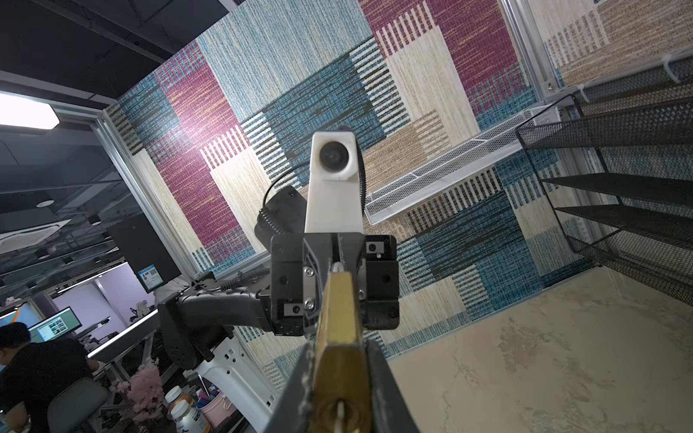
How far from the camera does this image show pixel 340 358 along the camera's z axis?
7.3 centimetres

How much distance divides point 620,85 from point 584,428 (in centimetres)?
50.3

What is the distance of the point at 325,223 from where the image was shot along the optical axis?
8.03 inches

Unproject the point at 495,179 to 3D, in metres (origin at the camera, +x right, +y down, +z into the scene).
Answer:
(0.382, -0.089, 0.661)

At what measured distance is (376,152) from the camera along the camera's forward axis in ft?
2.166

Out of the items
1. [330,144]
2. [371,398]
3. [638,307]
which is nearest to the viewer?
[371,398]

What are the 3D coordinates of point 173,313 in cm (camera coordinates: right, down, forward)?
(-25.8, 13.6, 37.2)

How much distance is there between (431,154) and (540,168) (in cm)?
27.4

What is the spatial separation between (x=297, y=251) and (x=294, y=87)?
0.561 meters

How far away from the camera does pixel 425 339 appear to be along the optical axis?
75.1 cm

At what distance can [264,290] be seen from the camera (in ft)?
1.113

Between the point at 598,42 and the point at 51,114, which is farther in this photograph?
the point at 51,114

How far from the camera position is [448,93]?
2.053 feet

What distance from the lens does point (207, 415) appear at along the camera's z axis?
0.692 m

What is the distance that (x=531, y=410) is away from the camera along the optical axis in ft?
1.420

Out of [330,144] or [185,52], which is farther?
[185,52]

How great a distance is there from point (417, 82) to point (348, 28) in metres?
0.205

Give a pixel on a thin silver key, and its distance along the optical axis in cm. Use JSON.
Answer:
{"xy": [338, 419], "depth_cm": 6.1}
